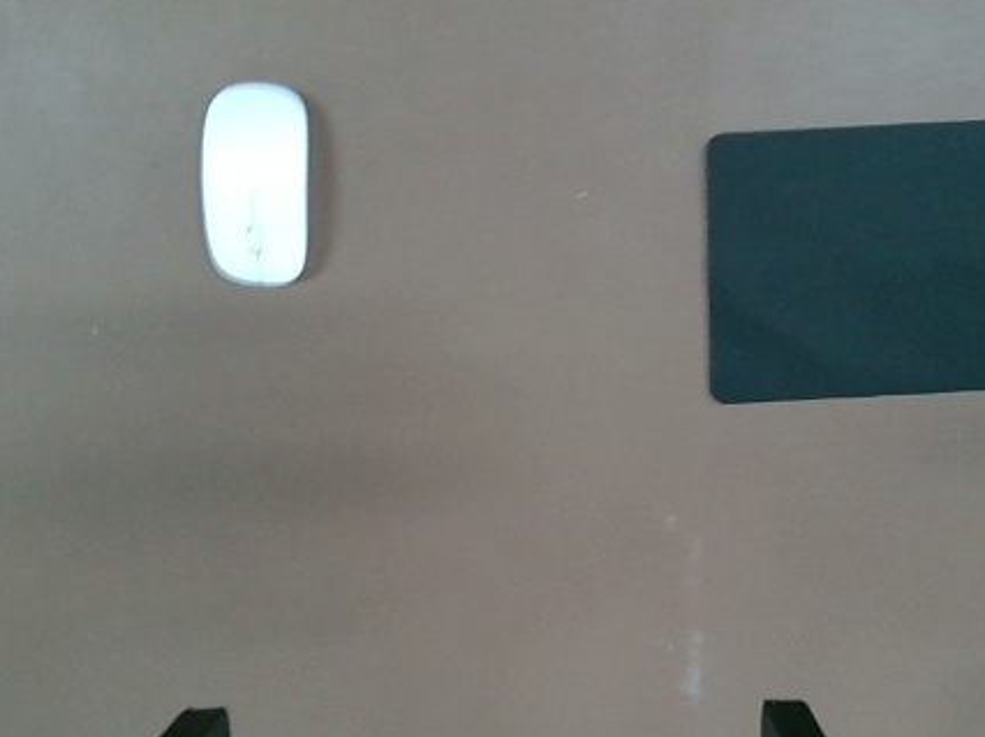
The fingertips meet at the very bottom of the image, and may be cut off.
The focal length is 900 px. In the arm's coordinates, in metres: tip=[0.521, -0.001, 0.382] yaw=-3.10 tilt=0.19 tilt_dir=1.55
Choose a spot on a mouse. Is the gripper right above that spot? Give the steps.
Mouse: at (255, 135)
Spot straight below the gripper: (547, 307)
Gap right in the picture ≈ -0.162 m
Gap up in the picture ≈ 0.103 m
Picture right, in the arm's axes = (cos(yaw), sin(yaw)) = (cos(-3.10), sin(-3.10)) = (-0.999, -0.042)
Picture up, in the arm's axes = (-sin(yaw), cos(yaw)) = (0.042, -0.999)
Move = gap right × picture right + gap up × picture up = -0.162 × (-0.999, -0.042) + 0.103 × (0.042, -0.999) = (0.166, -0.096) m
Goal = tip + move = (0.521, -0.001) + (0.166, -0.096) = (0.687, -0.097) m
Length of the move = √(0.166² + (-0.096)²) = 0.192 m
Lined up (within 0.02 m)? 0.192 ≥ 0.02, so no
